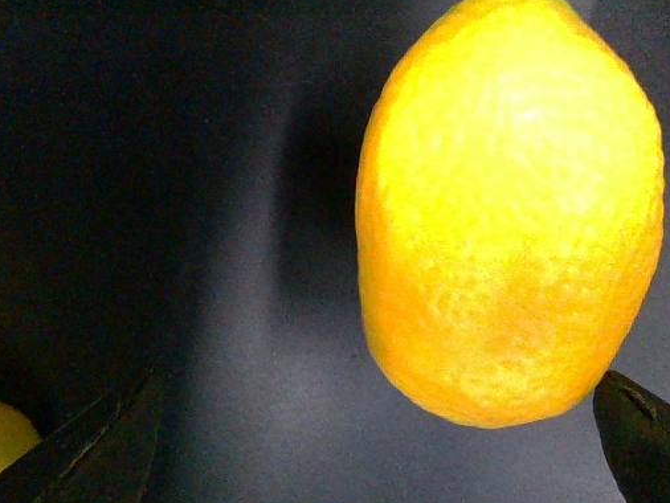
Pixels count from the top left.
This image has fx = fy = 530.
How far off is the lemon seen at x=514, y=203 from the spot at x=183, y=82 in meters? Just the number. 0.107
Where along the depth axis is the spot at x=641, y=28, counting from the camera in meters? Just the number. 0.127
Tell me which of the spot at x=16, y=285 and the lemon seen at x=514, y=203 is more distant from the lens. spot at x=16, y=285
